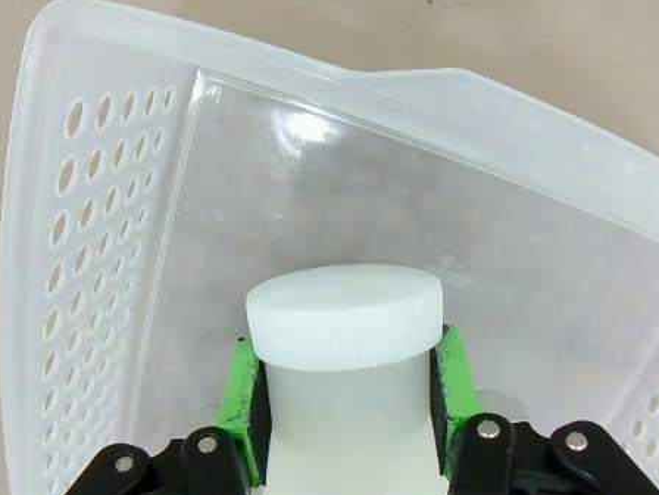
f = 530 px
The estimated depth of the surface at (x=471, y=233) from the camera is 16 cm.
Seen from the camera, the surface at (x=590, y=105) lies at a depth of 15 cm.
Relative to the camera, the surface at (x=533, y=31) sits at a depth of 14 cm.
When the surface at (x=380, y=103) and the surface at (x=108, y=304) are compared by camera distance, the farther is the surface at (x=108, y=304).
Relative to the camera, the surface at (x=468, y=233) sits at a depth of 16 cm.
From the look of it, the surface at (x=350, y=327) is 12 cm from the camera.
